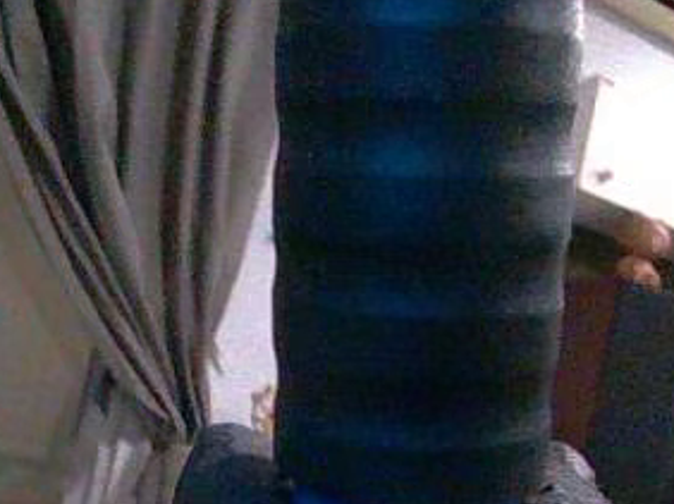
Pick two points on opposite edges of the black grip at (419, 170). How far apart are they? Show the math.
Physical size ≈ 2.2 cm
Edges: (279, 163), (573, 179)
Apparent size = √((573 - 279)² + (179 - 163)²) = 294 px
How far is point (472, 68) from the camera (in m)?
0.07
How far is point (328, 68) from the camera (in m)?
0.07
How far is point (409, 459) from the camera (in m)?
0.07
